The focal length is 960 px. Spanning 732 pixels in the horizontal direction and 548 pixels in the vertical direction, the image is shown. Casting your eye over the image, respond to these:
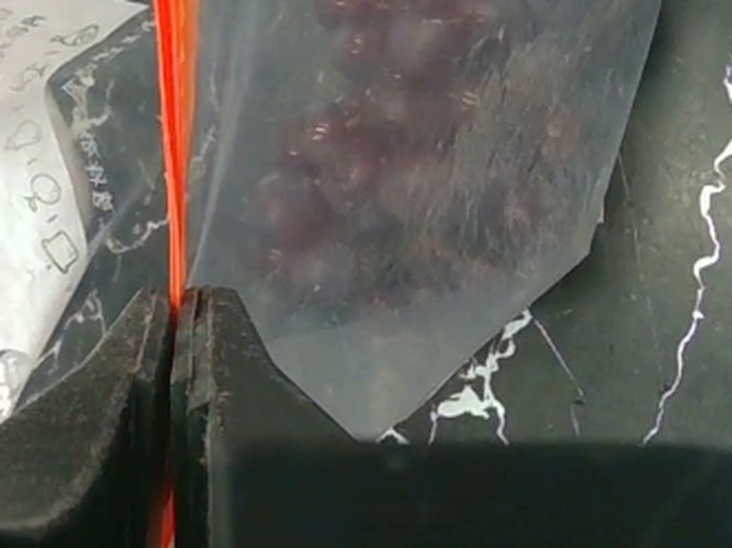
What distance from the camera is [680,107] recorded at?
341 millimetres

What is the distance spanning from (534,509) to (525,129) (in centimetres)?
34.1

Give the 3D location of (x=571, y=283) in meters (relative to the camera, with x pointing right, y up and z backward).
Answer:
(0.071, -0.003, -0.353)

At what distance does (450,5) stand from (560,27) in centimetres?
4.5

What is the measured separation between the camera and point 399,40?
0.388 metres

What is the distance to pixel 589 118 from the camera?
0.354 meters

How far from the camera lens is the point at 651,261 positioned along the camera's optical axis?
0.343 metres

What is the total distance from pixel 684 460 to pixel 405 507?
1.0cm

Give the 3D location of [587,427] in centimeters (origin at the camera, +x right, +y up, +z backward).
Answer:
(7.4, -5.2, -34.9)

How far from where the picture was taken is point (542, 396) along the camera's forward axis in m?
0.355

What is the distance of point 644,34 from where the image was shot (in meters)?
0.347

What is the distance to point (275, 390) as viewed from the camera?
0.102m

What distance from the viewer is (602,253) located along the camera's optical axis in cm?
34.9

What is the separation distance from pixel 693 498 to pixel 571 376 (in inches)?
12.73

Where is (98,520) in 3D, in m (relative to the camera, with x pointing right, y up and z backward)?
(-0.021, -0.019, -0.073)

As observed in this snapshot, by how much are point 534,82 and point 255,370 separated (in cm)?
28.2

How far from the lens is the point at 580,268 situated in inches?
13.86

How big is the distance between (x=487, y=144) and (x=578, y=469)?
0.340 metres
